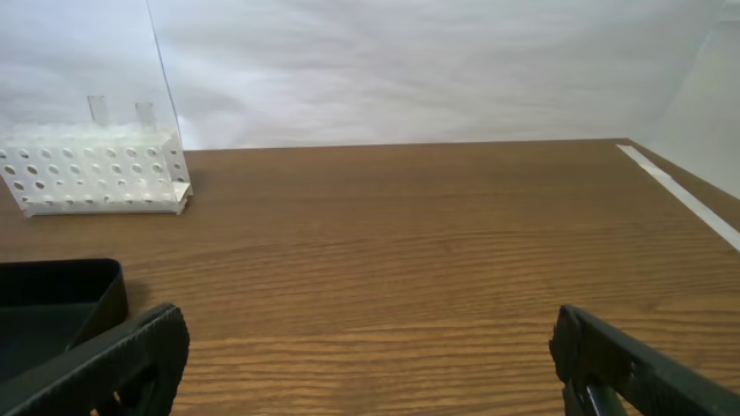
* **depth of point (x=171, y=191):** 0.43 m
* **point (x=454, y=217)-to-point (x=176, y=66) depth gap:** 0.08 m
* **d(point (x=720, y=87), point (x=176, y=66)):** 0.86 m
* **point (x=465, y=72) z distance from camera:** 0.59 m
